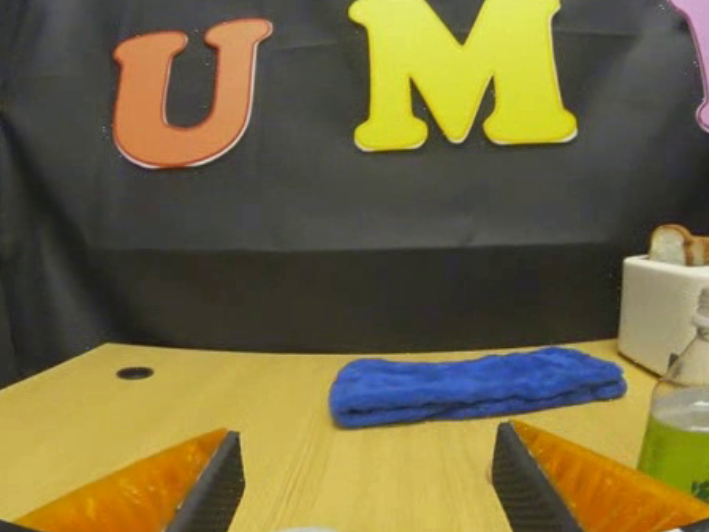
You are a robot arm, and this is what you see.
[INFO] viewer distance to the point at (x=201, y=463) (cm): 13.1
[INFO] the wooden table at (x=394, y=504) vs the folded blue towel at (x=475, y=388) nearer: wooden table
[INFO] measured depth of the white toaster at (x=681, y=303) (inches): 17.9
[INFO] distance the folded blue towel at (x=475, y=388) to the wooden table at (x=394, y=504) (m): 0.183
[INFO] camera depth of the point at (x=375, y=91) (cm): 69.2
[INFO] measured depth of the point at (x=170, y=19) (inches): 29.4
